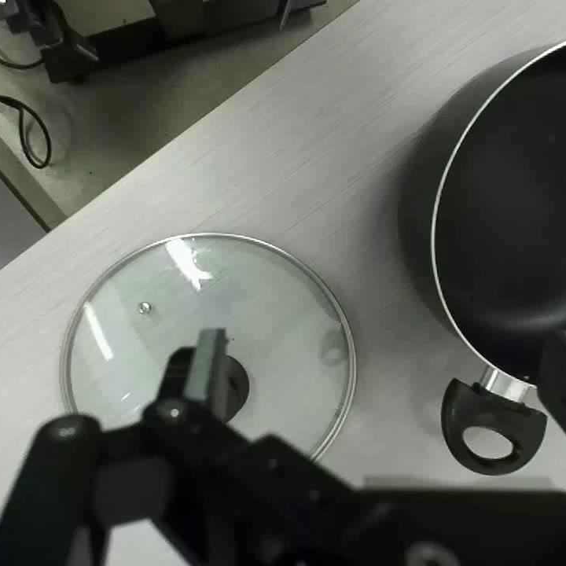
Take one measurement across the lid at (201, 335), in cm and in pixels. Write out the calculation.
True span ~ 24.2 cm
Edges: (74, 318), (353, 357)
Span in pixels = sqrt((353 - 74)**2 + (357 - 318)**2) = 282 px
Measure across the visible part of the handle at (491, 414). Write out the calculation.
True span ~ 7.2 cm
Edges: (482, 379), (508, 472)
Span in pixels = sqrt((508 - 482)**2 + (472 - 379)**2) = 97 px
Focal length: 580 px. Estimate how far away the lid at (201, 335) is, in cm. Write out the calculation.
Distance from the camera = focal length * true span / span in pixels = 580 * 24.2 / 282 = 49.8 cm
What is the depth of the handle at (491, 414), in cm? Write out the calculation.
Distance from the camera = focal length * true span / span in pixels = 580 * 7.2 / 97 = 43.1 cm
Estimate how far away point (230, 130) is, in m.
0.46
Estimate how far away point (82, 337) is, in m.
0.49
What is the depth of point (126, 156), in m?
1.36
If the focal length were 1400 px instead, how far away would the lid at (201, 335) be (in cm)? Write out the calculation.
Distance from the camera = focal length * true span / span in pixels = 1400 * 24.2 / 282 = 120.1 cm
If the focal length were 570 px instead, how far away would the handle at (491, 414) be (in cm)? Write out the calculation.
Distance from the camera = focal length * true span / span in pixels = 570 * 7.2 / 97 = 42.3 cm
